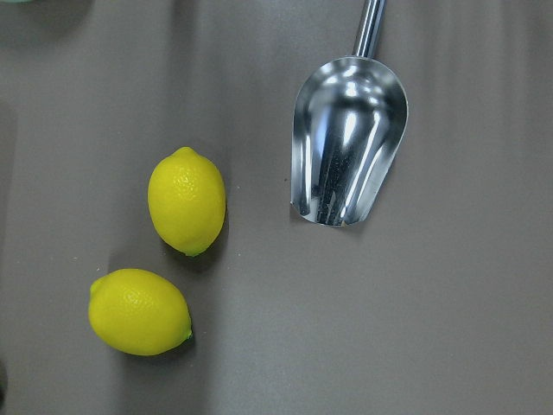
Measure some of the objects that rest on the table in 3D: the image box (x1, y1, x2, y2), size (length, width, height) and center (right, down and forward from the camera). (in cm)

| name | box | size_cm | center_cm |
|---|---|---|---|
| yellow lemon | [88, 269, 192, 355] | [7.8, 6.8, 5.9] | [-11.3, 8.7, 35.0] |

